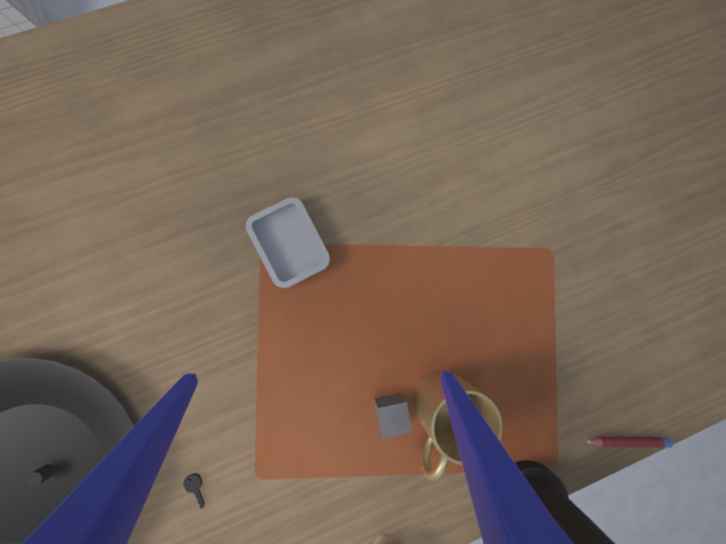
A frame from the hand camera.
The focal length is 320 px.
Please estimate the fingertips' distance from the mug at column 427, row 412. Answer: 0.259 m.
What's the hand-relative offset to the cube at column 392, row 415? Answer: 0.055 m to the right, 0.227 m down and 0.150 m forward.
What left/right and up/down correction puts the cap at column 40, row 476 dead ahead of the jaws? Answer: 0.328 m to the left and 0.270 m down.
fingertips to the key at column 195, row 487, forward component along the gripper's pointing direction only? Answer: 0.124 m.
